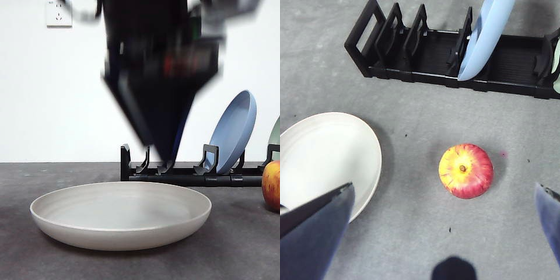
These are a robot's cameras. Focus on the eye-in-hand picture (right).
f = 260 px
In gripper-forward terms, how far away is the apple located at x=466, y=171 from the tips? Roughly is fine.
around 176mm
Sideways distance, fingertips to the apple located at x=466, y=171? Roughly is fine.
20mm right
